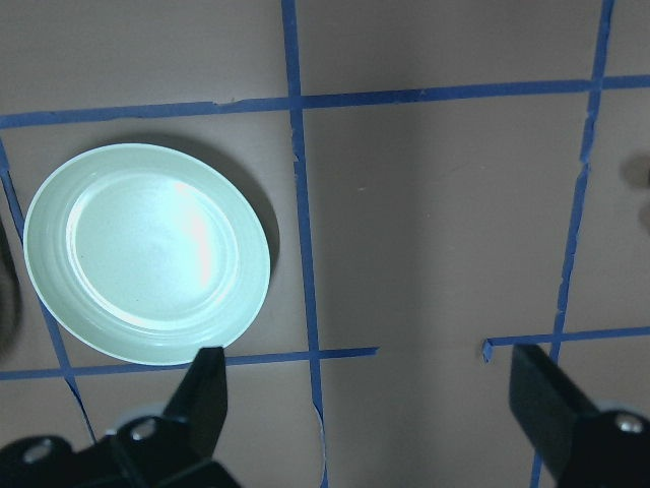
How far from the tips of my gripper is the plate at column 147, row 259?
around 30.1 centimetres
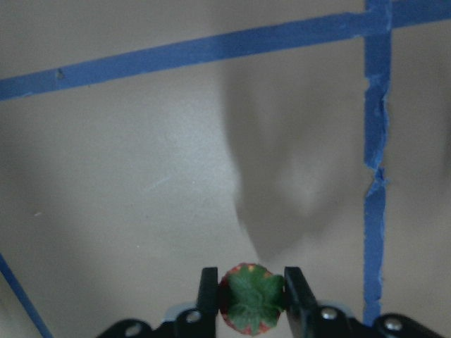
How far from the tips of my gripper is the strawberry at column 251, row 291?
around 2.5 centimetres
